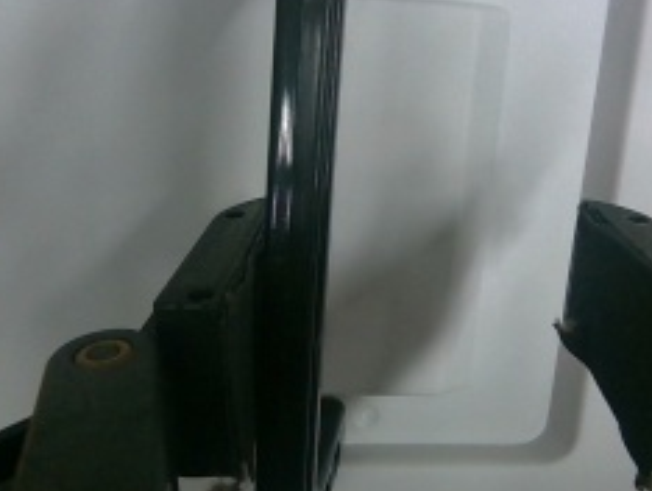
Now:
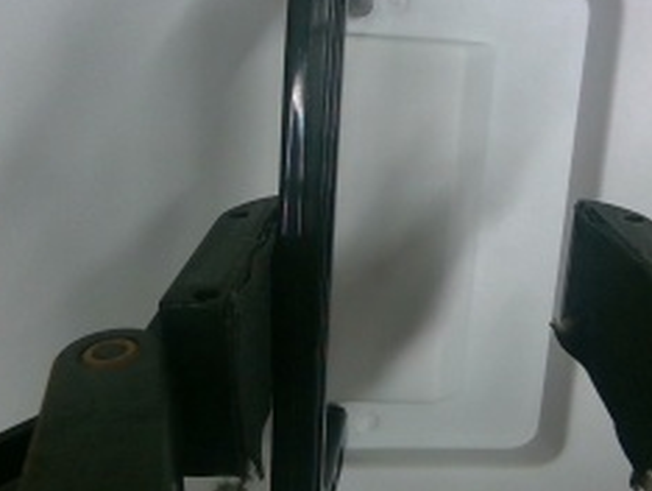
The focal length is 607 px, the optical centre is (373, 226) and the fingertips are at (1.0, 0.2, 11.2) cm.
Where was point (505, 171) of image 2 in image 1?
[519, 149]
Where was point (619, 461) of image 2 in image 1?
[626, 462]
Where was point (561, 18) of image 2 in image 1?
out of view
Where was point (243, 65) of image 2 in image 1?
[228, 28]
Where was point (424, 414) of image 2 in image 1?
[427, 409]
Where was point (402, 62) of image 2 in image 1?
[411, 26]
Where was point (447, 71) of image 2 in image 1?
[459, 36]
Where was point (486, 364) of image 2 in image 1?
[494, 357]
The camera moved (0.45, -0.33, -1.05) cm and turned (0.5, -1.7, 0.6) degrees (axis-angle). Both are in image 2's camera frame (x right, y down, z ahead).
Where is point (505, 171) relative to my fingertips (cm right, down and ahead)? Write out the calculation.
Match in image 1: (519, 149)
Lens distortion: small
Corrected for the turn = (519, 149) rotated by (-0.5, 1.7, -0.6) degrees = (537, 152)
Parallax in x = 537 − 505 = 32 px
Pixels from centre = 537 − 373 = 164 px
Depth = (focal length × move right − pixels from centre × move ahead) / parallax = (607 × 0.45 − 164 × (-1.05)) / 32 = (273.15 − (-172.2)) / 32 = 445.35 / 32 = 13.9 cm
Right of the camera = (x − centre x) × depth / focal length = (505 − 373) × 13.9 / 607 = 3.0 cm
Down from the camera = (y − centre y) × depth / focal length = (171 − 226) × 13.9 / 607 = -1.3 cm
Offset = (right, down, depth) − fingertips = (3.0, -1.3, 13.9) − (1.0, 0.2, 11.2) = (2.0, -1.5, 2.7) cm
Between the fingers? no
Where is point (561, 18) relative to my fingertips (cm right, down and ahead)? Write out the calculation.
Match in image 1: out of view, so can't triangulate
Depth by eye ≈ 13.2 cm
Right of the camera = (x − centre x) × depth / focal length = (561 − 373) × 13.2 / 607 = 4.1 cm
Down from the camera = (y − centre y) × depth / focal length = (18 − 226) × 13.2 / 607 = -4.5 cm
Offset = (right, down, depth) − fingertips = (4.1, -4.5, 13.2) − (1.0, 0.2, 11.2) = (3.1, -4.7, 2.0) cm
Between the fingers? no
